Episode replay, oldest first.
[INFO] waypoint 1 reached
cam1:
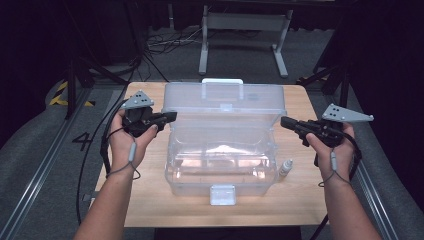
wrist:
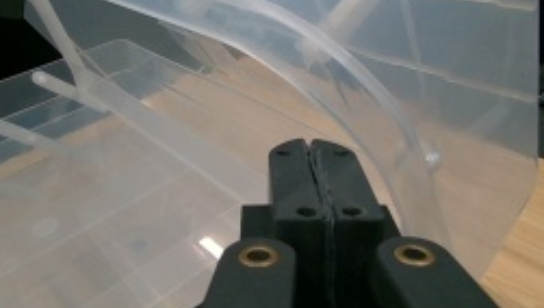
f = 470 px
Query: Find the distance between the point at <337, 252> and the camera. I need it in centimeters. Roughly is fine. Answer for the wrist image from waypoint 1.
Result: approx. 8 centimetres
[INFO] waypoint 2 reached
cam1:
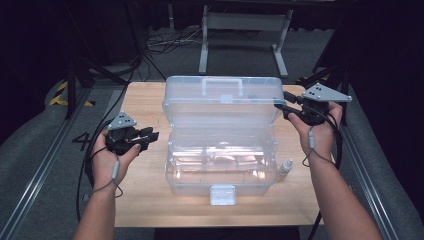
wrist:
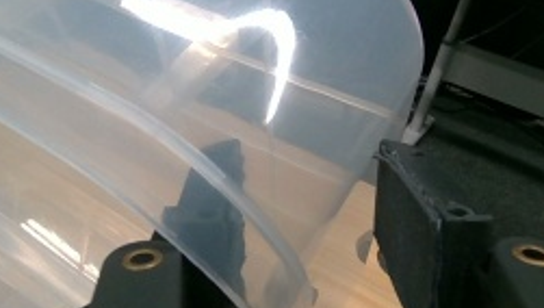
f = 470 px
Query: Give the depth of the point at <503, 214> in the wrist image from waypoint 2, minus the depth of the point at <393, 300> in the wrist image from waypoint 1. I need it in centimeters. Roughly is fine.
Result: 146 centimetres
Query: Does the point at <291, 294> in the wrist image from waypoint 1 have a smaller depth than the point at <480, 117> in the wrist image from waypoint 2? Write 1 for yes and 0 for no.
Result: 1
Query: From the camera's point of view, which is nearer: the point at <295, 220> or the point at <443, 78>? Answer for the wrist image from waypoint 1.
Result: the point at <295, 220>
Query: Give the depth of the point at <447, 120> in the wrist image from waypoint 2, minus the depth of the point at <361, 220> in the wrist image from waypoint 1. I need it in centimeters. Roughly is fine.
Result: 185 centimetres
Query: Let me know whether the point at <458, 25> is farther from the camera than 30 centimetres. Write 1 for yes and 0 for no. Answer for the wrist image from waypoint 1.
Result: 0
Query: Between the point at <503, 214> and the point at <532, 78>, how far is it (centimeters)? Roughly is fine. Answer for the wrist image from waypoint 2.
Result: approx. 45 centimetres
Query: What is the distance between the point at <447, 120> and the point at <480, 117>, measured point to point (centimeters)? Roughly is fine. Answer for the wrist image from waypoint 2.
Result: approx. 16 centimetres
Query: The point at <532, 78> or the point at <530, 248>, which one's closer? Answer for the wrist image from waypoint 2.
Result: the point at <530, 248>
